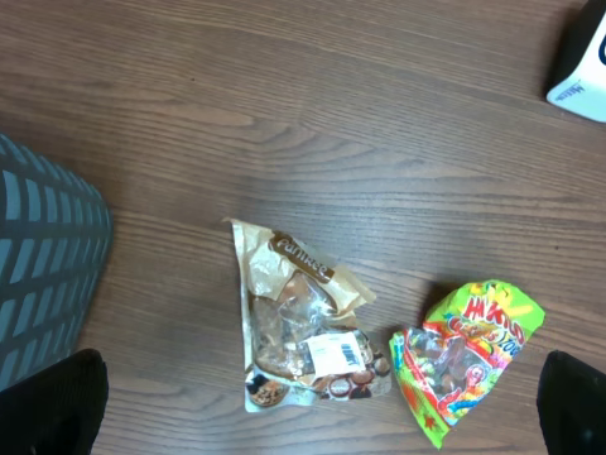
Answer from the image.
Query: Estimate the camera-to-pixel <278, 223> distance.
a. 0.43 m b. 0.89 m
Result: a.
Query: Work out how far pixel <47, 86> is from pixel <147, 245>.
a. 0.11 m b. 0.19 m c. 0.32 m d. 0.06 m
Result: b.
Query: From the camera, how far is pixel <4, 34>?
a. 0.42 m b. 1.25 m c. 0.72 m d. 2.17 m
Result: a.
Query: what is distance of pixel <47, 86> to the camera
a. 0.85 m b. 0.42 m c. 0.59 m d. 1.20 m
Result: b.
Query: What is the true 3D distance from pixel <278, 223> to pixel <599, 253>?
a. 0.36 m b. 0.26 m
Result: a.
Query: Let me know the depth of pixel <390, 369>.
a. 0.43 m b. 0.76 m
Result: a.
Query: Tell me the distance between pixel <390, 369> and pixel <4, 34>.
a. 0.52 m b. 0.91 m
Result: a.
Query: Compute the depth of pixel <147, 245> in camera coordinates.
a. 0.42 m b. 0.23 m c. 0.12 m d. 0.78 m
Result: a.
